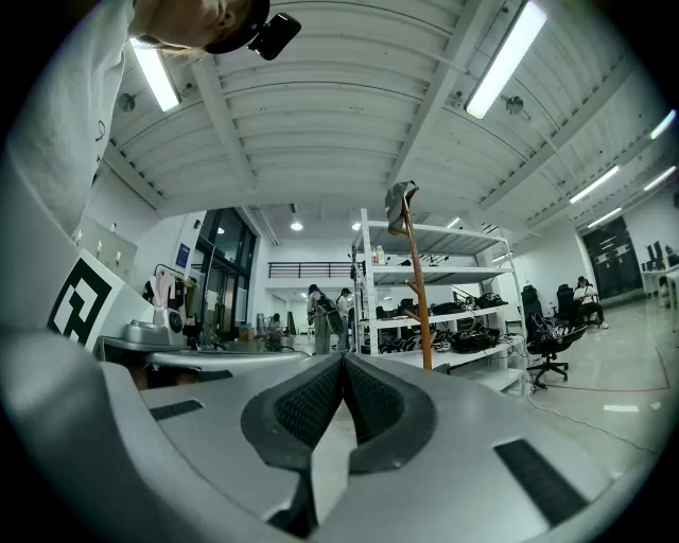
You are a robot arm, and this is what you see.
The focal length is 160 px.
Is the separation between the spot at pixel (228, 280) and the camera under 10m? Yes or no?
yes
Can you tell how far the spot at pixel (476, 279) is from the camera? Use a full sentence.
In camera coordinates, the spot at pixel (476, 279) has a depth of 1.71m.
How far back from the lens is the spot at pixel (291, 244)? Use a full sentence.
The spot at pixel (291, 244) is at a depth of 6.29m.
The spot at pixel (351, 198) and the spot at pixel (239, 347): which one is nearer to the camera? Use a full sentence.
Between the spot at pixel (351, 198) and the spot at pixel (239, 347), the one more in the foreground is the spot at pixel (351, 198).
What's the depth to the spot at pixel (365, 179)? Use a full sentence.
Seen from the camera, the spot at pixel (365, 179) lies at a depth of 2.04m.
The spot at pixel (470, 188) — depth? Use a full sentence.
The camera sees the spot at pixel (470, 188) at a depth of 2.00m.
I'm wondering how far the spot at pixel (365, 179) is from the spot at pixel (291, 244). Use a full sentence.
The real-world distance between the spot at pixel (291, 244) and the spot at pixel (365, 179) is approximately 4.90m.
